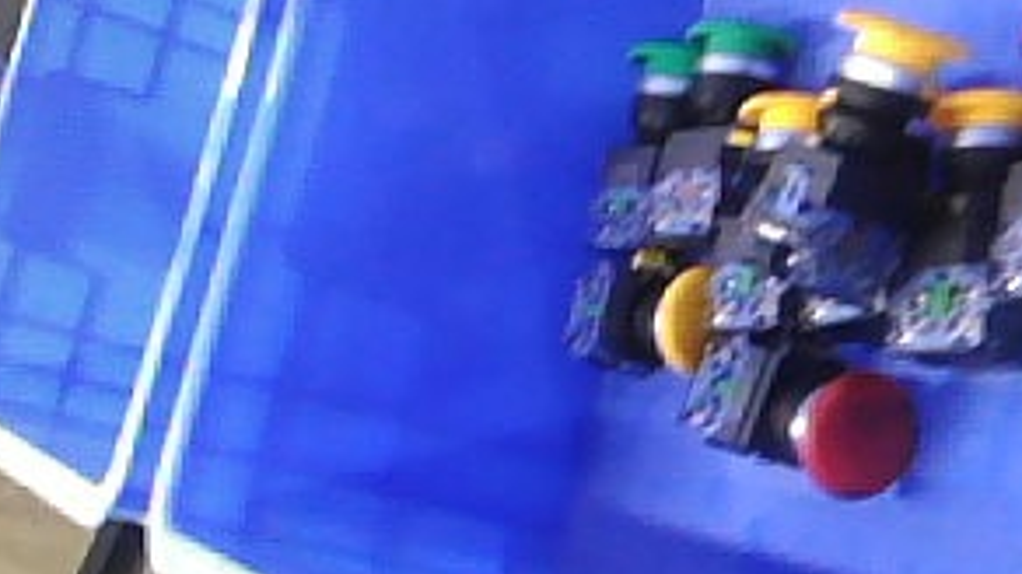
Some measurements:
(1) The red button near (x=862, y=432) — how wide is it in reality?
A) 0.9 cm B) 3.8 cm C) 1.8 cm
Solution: B) 3.8 cm
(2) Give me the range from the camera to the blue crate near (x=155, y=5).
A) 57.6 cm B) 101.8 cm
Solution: B) 101.8 cm
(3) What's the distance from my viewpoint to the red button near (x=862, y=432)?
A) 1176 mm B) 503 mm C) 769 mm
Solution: B) 503 mm
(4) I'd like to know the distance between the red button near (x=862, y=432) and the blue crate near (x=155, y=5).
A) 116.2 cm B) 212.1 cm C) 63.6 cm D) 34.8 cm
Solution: C) 63.6 cm
